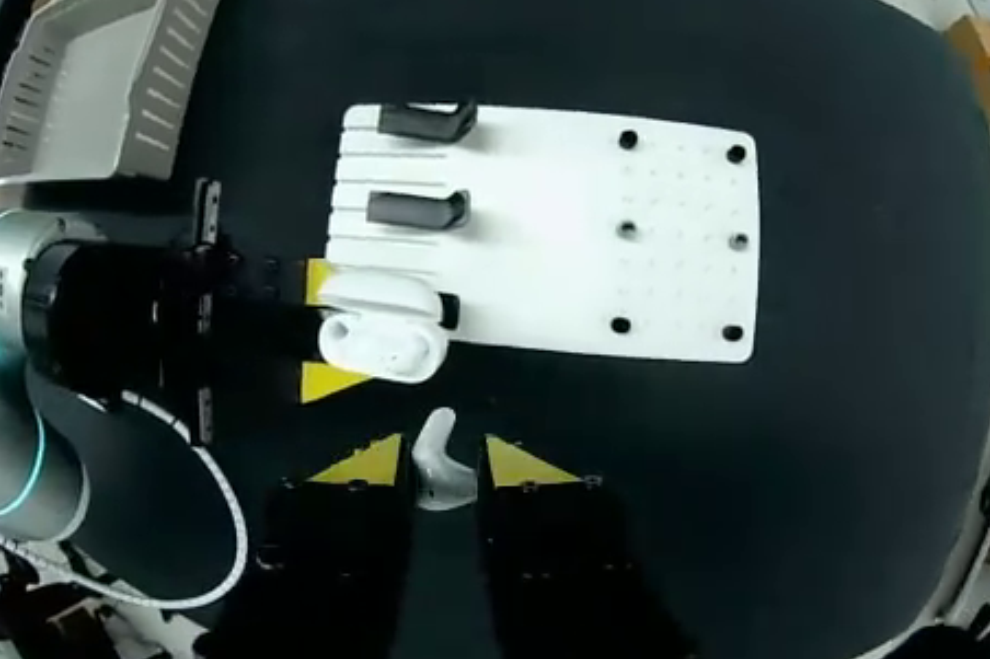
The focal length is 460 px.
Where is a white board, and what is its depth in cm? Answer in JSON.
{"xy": [590, 230], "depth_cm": 28.6}
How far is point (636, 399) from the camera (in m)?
0.279
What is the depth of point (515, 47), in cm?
31.2
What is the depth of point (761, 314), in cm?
26.5
